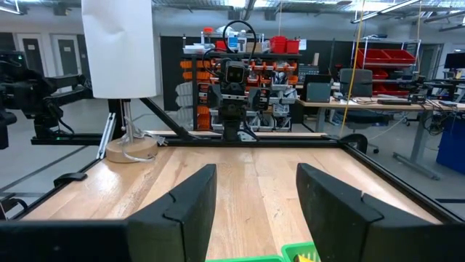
The end-effector-frame vertical offset from the gripper line to the green bin near (304, 249) comes out to 6 in down.
Along the gripper's pointing direction, the green bin near (304, 249) lies ahead of the fingertips by 4 in.
For alignment with the green bin near (304, 249), the direction of travel is right.
